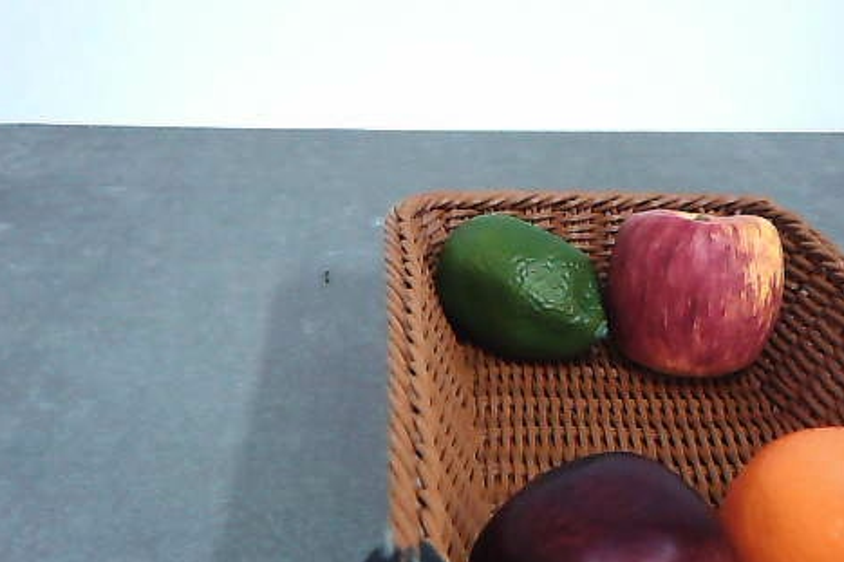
Before I do anything, I need to know how wide the green fruit at column 517, row 288 is. Report lengths in mm. Just the number.
Answer: 57
What width must the gripper clear to close on the red apple at column 694, row 279? Report lengths in mm. Just the number.
Answer: 68
Quick one: the basket at column 481, row 420 or the orange at column 843, row 519, which is farther out from the camera?
Answer: basket
